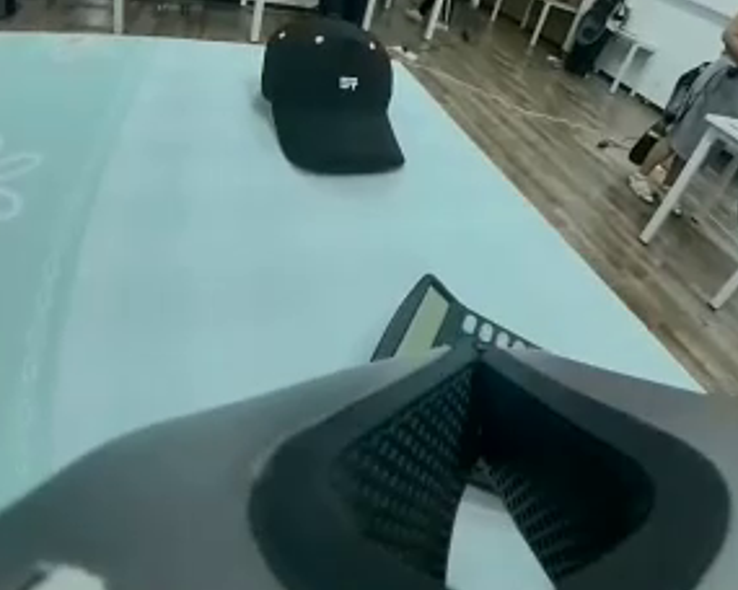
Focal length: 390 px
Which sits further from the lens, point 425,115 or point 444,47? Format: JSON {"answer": "point 444,47"}
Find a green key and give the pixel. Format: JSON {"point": null}
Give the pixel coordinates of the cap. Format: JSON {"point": [330, 97]}
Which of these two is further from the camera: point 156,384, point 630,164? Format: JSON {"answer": "point 630,164"}
